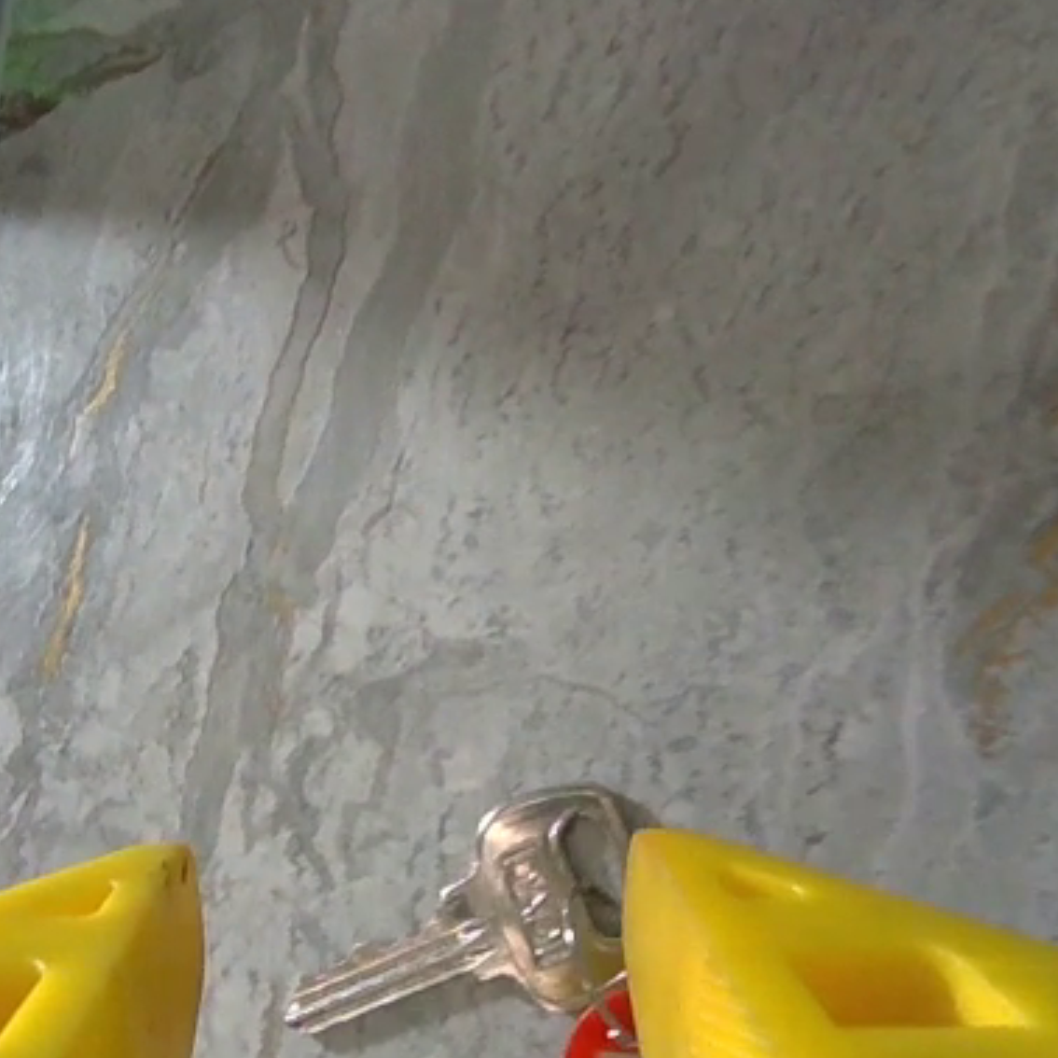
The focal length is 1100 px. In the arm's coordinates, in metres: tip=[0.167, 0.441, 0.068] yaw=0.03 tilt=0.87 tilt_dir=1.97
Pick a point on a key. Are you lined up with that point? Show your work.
Key: at (471, 930)
Going straight down, the gripper lands at: (568, 886)
Offset right in the image ≈ -0.013 m
Offset up in the image ≈ -0.005 m
Image right, in the arm's axes = (cos(yaw), sin(yaw)) = (cos(0.03), sin(0.03)) = (1.000, 0.030)
Image up, in the arm's axes = (-sin(yaw), cos(yaw)) = (-0.030, 1.000)
Move = offset right × image right + offset up × image up = -0.013 × (1.000, 0.030) + (-0.005) × (-0.030, 1.000) = (-0.013, -0.005) m
Target = tip + move = (0.167, 0.441) + (-0.013, -0.005) = (0.154, 0.436) m
Length of the move = √((-0.013)² + (-0.005)²) = 0.014 m
Lined up (within 0.02 m)? 0.014 < 0.02, so yes
